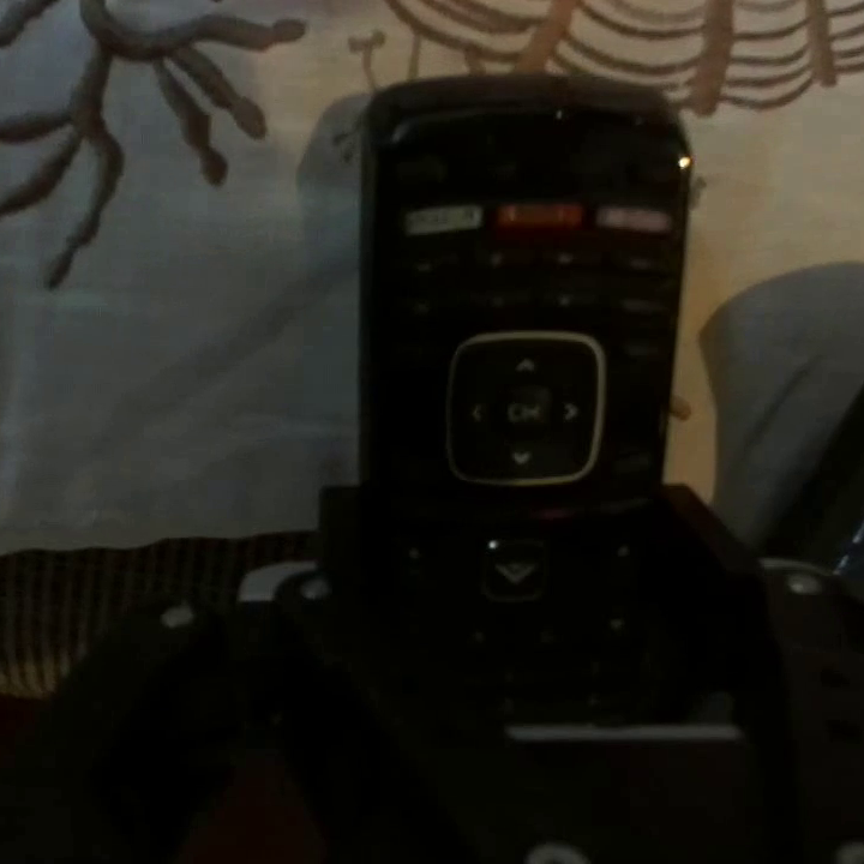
<question>Can you estimate how wide the black TV remote actually is? I need it in m. Return JSON.</question>
<answer>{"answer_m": 0.051}</answer>
<question>what depth is the black TV remote at
I need it in m. Return JSON.</question>
<answer>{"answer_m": 0.132}</answer>
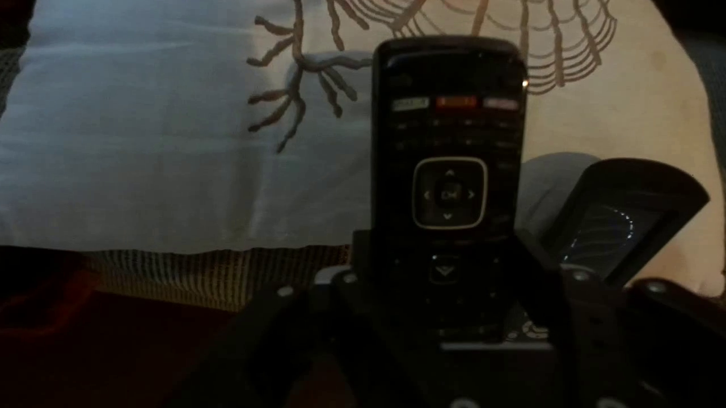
<question>what depth is the pillow near <185, 137> at
I need it in m. Return JSON.</question>
<answer>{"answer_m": 0.186}</answer>
